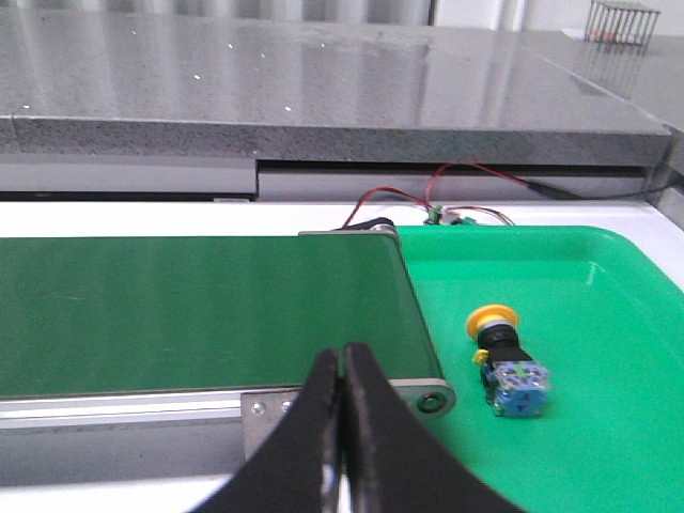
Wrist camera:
Operator: What lateral correction lines the TCP up with the bright green tray seen at (602, 314)? Measure in centimetres. Format: JSON Use signs: + is right.
Robot: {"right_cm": 21.4}
Operator: Forward distance along the tool axis, fingertips to the bright green tray seen at (602, 314)? Measure in centimetres. Format: JSON
Robot: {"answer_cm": 29.6}
